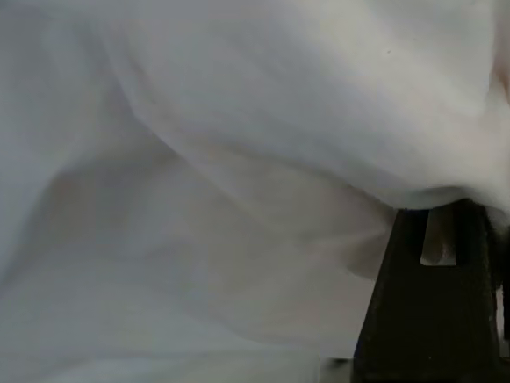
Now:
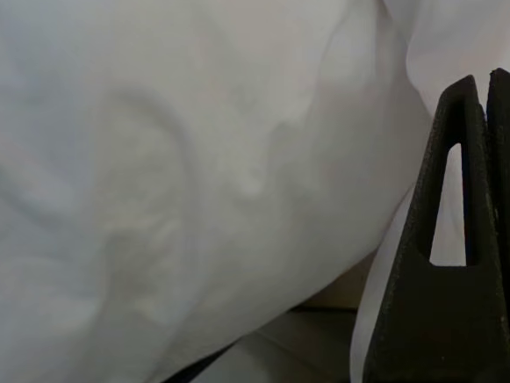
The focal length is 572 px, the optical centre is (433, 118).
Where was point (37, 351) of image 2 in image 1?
out of view
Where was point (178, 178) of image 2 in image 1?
out of view
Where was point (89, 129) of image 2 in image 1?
out of view
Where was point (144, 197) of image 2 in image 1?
out of view
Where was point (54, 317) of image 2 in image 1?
out of view
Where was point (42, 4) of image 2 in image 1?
out of view
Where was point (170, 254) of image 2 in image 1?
out of view
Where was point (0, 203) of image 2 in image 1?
out of view
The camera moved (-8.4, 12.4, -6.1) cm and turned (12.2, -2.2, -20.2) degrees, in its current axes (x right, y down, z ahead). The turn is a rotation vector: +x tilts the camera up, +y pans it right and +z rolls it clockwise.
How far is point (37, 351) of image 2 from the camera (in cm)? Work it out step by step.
Same point in image 1: out of view, so can't triangulate
Estimated depth ≈ 21.0 cm
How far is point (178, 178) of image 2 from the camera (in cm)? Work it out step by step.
Same point in image 1: out of view, so can't triangulate
Estimated depth ≈ 23.5 cm
